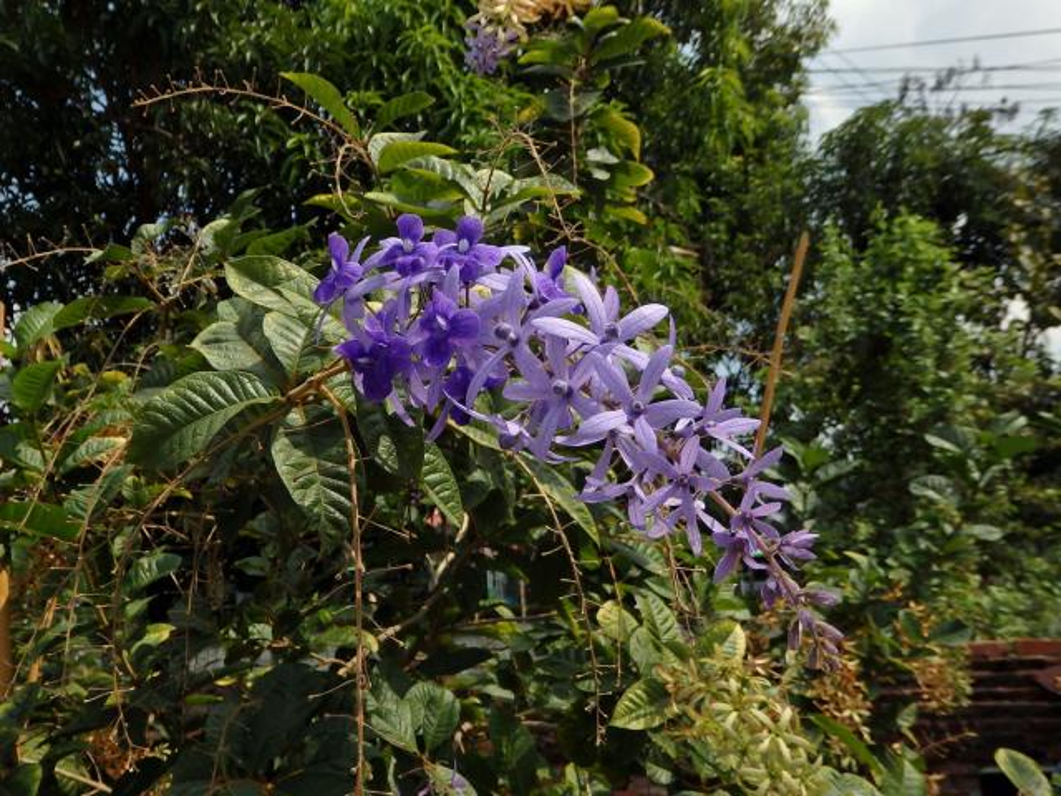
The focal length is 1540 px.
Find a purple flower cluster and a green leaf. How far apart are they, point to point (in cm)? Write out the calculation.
Purple flower cluster: at (564, 390), depth ≈ 49.3 cm
Green leaf: at (193, 415), depth ≈ 53.4 cm
Difference in the image plane ≈ 12.8 cm
Depth difference = 53.4 − 49.3 = 4.1 cm
Straight-line distance = √(difference in the image plane² + depth difference²) = √(12.8² + 4.1²) = 13.4 cm
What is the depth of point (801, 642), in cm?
55.6
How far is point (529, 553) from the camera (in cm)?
74.3
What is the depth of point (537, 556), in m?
0.72
